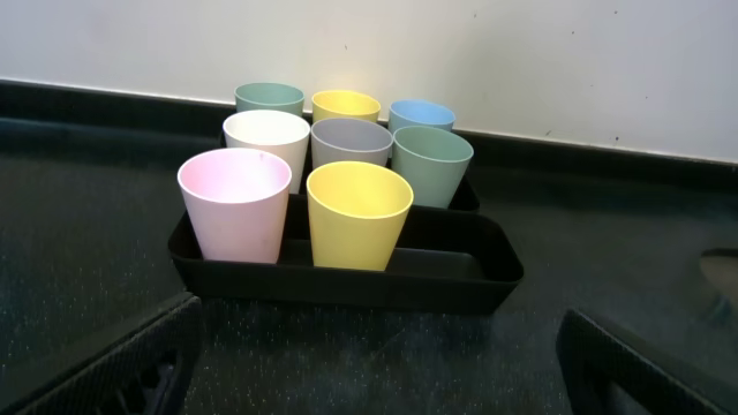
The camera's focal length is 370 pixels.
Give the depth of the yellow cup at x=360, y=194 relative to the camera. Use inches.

approx. 12.1 inches

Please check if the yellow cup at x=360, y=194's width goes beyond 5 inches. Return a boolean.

false

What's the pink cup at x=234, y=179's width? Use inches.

approx. 2.6 inches

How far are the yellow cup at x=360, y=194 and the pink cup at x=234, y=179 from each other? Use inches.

approx. 3.9 inches

